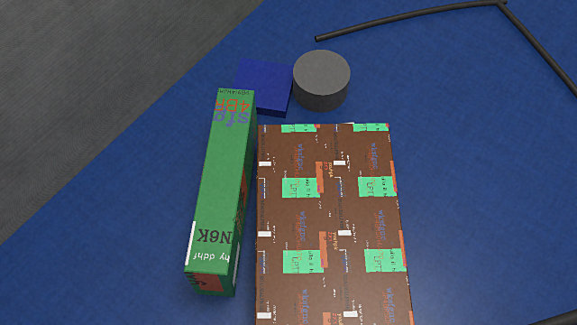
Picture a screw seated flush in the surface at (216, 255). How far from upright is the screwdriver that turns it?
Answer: 0°
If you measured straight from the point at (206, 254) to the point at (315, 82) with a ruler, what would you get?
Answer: 164 mm
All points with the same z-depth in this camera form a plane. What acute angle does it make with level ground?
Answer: 29°
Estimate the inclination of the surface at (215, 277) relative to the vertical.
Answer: 1°
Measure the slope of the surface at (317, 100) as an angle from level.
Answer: 90°
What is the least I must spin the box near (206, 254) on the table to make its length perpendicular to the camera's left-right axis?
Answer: 5°
